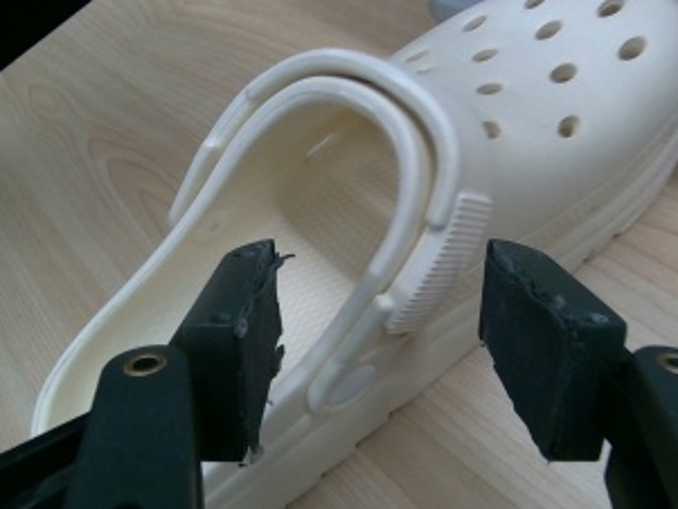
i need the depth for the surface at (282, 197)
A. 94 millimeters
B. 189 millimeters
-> B.
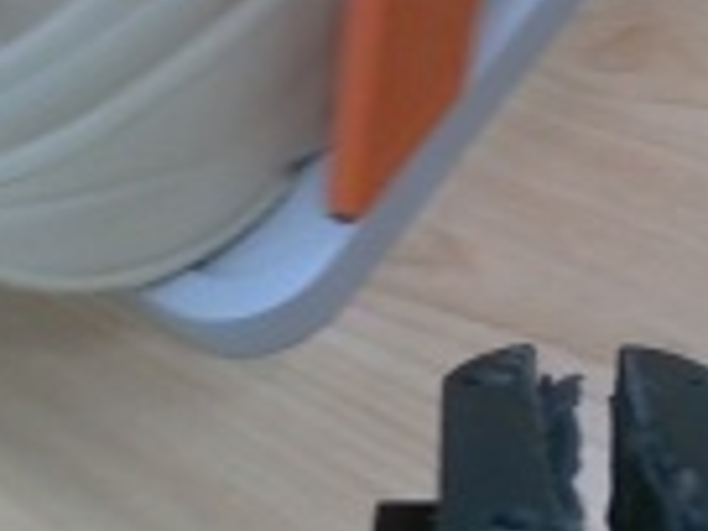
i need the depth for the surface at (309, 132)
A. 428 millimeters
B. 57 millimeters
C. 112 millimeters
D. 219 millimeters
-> D.
